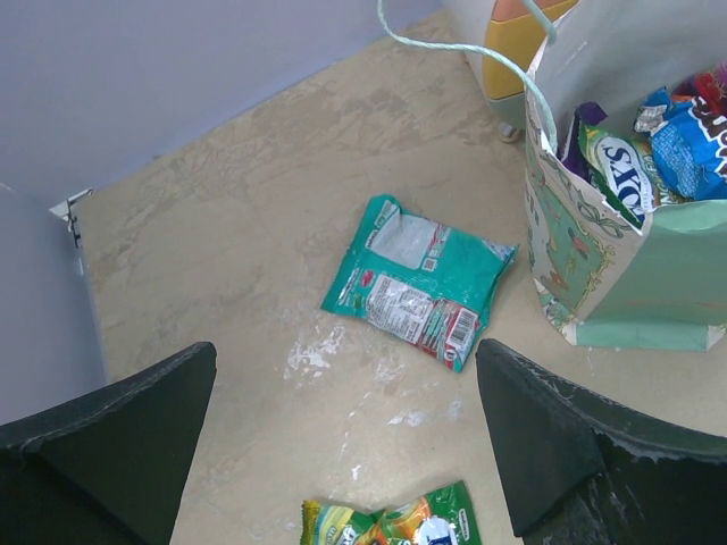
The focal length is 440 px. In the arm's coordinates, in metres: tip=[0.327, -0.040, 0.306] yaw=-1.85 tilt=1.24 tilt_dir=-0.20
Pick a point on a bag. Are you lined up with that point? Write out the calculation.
Bag: pixel (617, 284)
Where the gripper would land if lowered straight down: (424, 423)
Gap right in the picture: about 0.134 m
Gap up in the picture: about 0.063 m
Picture right, in the arm's axes = (cos(yaw), sin(yaw)) = (cos(-1.85), sin(-1.85)) = (-0.276, -0.961)
Picture up, in the arm's axes = (-sin(yaw), cos(yaw)) = (0.961, -0.276)
Move = gap right * picture right + gap up * picture up = 0.134 * (-0.276, -0.961) + 0.063 * (0.961, -0.276) = (0.024, -0.146) m
Goal = tip + move = (0.327, -0.040) + (0.024, -0.146) = (0.351, -0.186) m
Distance to move = sqrt(0.024^2 + (-0.146)^2) = 0.148 m
Lined up (within 0.02 m)? 0.148 >= 0.02, so no
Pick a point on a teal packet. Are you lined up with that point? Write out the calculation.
Teal packet: pixel (417, 277)
Where the gripper would land if lowered straight down: (424, 423)
Gap right in the picture: about 0.004 m
Gap up in the picture: about 0.127 m
Picture right, in the arm's axes = (cos(yaw), sin(yaw)) = (cos(-1.85), sin(-1.85)) = (-0.276, -0.961)
Picture up, in the arm's axes = (-sin(yaw), cos(yaw)) = (0.961, -0.276)
Move = gap right * picture right + gap up * picture up = 0.004 * (-0.276, -0.961) + 0.127 * (0.961, -0.276) = (0.121, -0.039) m
Goal = tip + move = (0.327, -0.040) + (0.121, -0.039) = (0.448, -0.079) m
Distance to move = sqrt(0.121^2 + (-0.039)^2) = 0.127 m
Lined up (within 0.02 m)? 0.127 >= 0.02, so no
